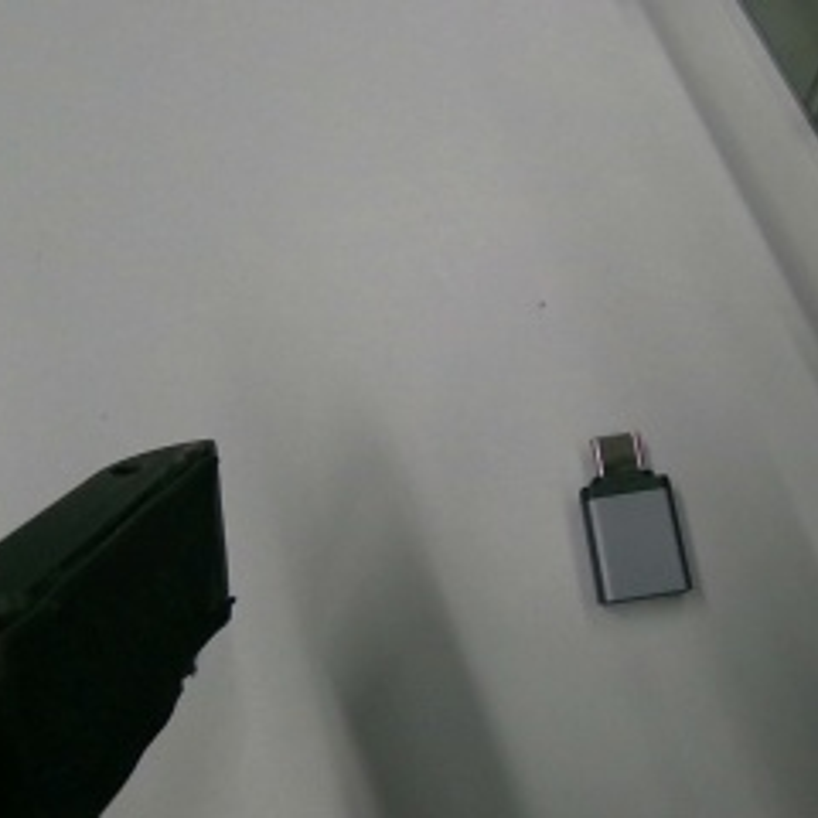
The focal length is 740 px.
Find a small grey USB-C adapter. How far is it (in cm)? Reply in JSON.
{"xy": [628, 509], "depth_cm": 11.6}
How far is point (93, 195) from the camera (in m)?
0.146
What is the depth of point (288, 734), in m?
0.114
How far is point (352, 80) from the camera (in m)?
0.152
